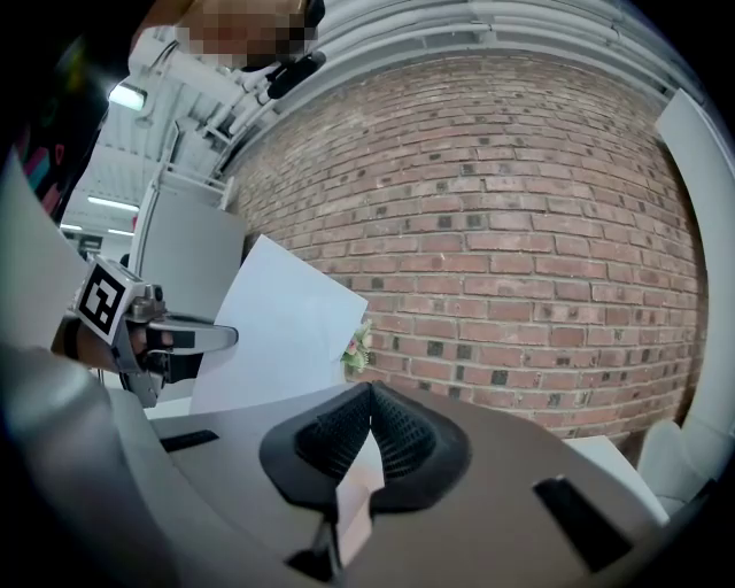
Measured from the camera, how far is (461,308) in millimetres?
434

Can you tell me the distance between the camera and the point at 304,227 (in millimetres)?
718

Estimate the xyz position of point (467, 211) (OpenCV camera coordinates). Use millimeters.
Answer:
(284, -235, 436)

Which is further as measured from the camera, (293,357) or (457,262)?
(457,262)

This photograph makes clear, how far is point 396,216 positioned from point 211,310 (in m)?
0.984

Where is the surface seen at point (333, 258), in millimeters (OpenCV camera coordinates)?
(-132, -127, 629)

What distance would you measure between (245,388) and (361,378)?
414 mm

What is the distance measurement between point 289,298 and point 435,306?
377 mm

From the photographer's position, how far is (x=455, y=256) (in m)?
0.449

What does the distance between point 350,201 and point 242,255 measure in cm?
85.8

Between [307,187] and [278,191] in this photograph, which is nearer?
[307,187]

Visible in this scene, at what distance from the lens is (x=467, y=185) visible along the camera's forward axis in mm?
437

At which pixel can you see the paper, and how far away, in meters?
(281, 334), 0.223 meters

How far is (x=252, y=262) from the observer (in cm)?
20.7

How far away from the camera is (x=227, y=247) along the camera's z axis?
2.560 ft

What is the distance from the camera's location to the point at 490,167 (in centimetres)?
40.4

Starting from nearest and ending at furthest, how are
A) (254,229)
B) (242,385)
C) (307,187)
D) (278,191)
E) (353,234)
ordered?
(242,385) < (353,234) < (307,187) < (278,191) < (254,229)

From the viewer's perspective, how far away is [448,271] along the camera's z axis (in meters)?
0.456
